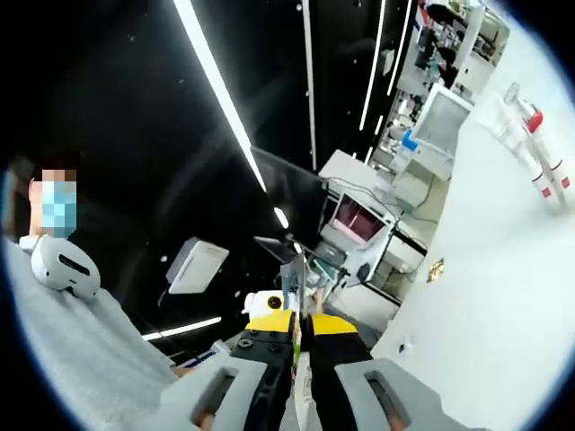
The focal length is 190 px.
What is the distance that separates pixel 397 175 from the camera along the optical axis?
312.4 centimetres

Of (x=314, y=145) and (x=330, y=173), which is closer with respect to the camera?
(x=314, y=145)

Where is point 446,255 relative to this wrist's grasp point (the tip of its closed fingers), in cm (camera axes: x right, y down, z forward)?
(37.6, 2.5, 25.9)

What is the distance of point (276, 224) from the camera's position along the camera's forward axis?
4.221 meters

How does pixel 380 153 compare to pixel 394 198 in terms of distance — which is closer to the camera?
pixel 394 198

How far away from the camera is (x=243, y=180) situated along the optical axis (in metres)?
2.691

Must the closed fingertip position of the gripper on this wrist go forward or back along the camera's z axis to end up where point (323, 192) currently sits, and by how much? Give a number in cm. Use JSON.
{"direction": "forward", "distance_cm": 56.5}

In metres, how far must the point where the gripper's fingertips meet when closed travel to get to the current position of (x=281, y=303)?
0.152

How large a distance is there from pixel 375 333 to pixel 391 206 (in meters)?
3.140

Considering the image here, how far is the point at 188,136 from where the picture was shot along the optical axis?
1.606 meters

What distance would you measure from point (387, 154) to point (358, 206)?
17.255 feet

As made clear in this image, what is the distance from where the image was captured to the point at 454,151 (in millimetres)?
836

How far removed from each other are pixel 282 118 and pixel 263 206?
1.631m

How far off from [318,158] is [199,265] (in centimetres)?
340.0

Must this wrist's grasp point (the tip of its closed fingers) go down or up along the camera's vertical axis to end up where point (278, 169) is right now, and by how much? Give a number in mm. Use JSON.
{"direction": "up", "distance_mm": 277}

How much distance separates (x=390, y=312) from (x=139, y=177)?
283.5cm

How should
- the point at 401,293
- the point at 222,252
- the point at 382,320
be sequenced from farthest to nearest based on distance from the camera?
the point at 222,252
the point at 401,293
the point at 382,320

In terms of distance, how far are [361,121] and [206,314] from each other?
254.99 inches

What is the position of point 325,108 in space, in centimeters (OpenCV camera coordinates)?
(51.9, -233.2, 325.4)

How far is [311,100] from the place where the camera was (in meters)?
2.692

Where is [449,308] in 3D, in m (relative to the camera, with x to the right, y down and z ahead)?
(0.294, 0.164, 0.259)

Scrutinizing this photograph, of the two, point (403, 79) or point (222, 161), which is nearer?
point (222, 161)

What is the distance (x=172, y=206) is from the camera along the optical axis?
1.899 m

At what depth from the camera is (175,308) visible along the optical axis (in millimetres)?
2695

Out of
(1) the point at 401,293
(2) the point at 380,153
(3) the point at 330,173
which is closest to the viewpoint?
(1) the point at 401,293

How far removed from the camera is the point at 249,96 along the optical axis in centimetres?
191.0

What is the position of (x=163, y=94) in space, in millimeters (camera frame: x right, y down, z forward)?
(-1263, -1216, 1106)
